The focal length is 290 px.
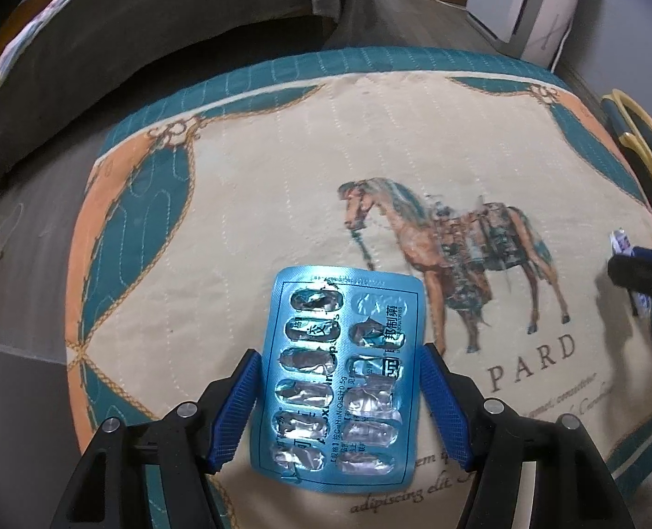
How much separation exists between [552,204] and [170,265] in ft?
0.792

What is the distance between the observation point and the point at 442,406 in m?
0.080

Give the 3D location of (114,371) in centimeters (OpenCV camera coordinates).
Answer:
(-12.2, 5.8, 12.0)

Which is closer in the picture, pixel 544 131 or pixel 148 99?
pixel 544 131

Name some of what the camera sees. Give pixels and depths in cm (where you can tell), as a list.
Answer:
- dark sofa (133, 58)
- used blue blister pack (341, 382): 10.4 cm
- horse-print mat (295, 197): 15.4 cm

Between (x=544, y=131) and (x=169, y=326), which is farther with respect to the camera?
(x=544, y=131)

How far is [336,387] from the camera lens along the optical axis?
0.338ft

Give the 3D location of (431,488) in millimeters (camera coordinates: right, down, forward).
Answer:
(47, 102, 93)

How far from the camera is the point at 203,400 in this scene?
7.7 cm

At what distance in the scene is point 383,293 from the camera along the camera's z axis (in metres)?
0.120

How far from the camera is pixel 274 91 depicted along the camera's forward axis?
18.1cm

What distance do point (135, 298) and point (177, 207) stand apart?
61 mm

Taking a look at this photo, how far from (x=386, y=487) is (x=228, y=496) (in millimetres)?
77

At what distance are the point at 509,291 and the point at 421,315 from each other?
0.057 m

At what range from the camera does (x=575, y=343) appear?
0.110 m

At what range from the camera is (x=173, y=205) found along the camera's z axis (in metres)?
0.158

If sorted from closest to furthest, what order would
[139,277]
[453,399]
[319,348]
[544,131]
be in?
[453,399], [319,348], [139,277], [544,131]

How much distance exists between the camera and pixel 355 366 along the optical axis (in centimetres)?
10.7
